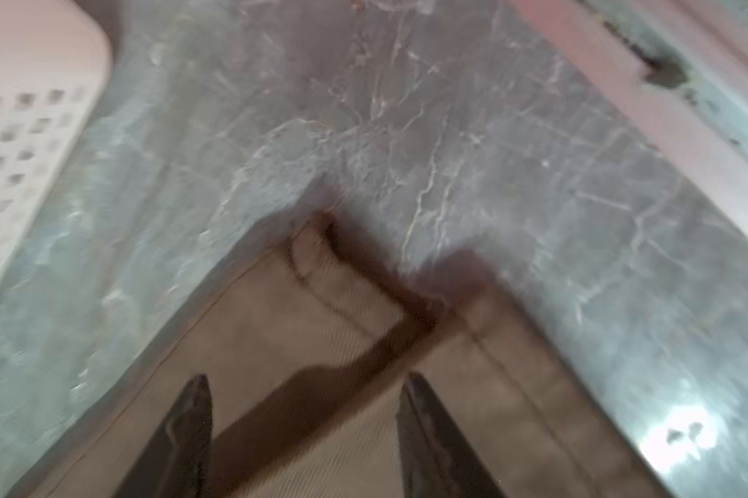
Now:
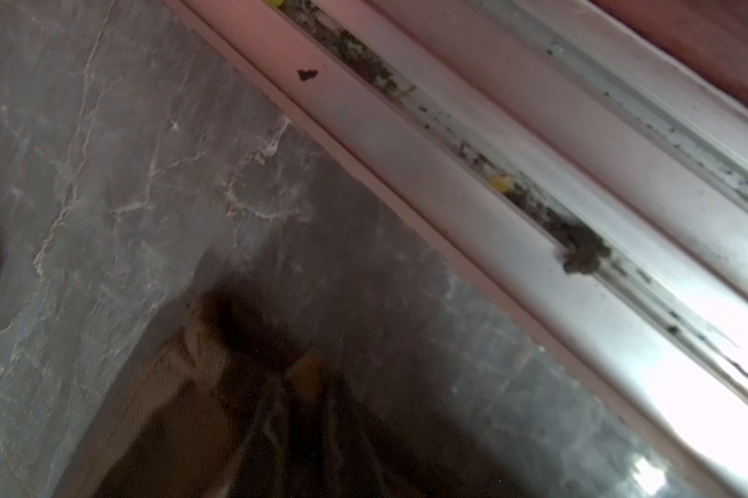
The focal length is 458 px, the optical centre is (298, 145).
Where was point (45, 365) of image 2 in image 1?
[147, 149]
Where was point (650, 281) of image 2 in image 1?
[718, 109]
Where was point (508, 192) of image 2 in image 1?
[603, 22]
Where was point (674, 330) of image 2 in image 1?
[736, 142]
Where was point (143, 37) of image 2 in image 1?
out of view
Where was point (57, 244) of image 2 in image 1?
[178, 35]
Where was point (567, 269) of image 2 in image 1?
[650, 84]
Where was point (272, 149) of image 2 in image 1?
out of view
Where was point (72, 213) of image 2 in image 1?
[196, 7]
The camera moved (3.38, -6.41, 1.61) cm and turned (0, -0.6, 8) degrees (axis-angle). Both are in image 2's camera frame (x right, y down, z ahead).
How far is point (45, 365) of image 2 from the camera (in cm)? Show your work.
Same point in image 1: (147, 149)
Lens distortion: small, but non-square pixels can throw off triangulation
Depth: about 16.2 cm
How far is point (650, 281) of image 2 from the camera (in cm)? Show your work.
Same point in image 1: (718, 109)
Lens distortion: small, but non-square pixels can throw off triangulation
Depth: about 12.1 cm
